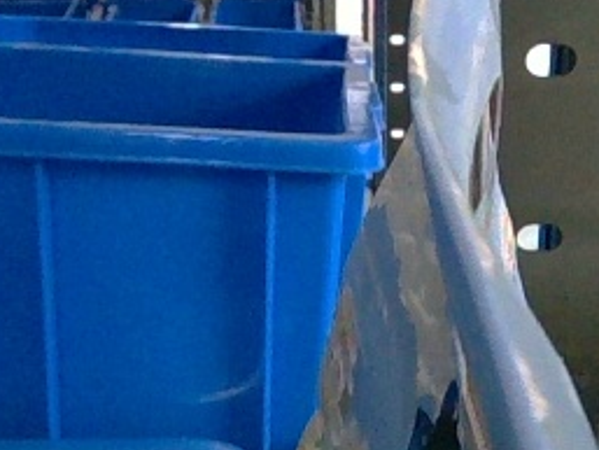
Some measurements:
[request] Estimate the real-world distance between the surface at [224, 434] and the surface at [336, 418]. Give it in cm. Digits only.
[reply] 31.2
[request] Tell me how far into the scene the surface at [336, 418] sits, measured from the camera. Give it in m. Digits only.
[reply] 0.141
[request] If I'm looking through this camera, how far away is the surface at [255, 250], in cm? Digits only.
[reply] 41.8
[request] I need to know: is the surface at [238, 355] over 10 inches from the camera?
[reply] Yes.
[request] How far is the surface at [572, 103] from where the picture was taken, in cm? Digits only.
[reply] 25.1
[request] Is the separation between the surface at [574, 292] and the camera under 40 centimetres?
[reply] Yes.
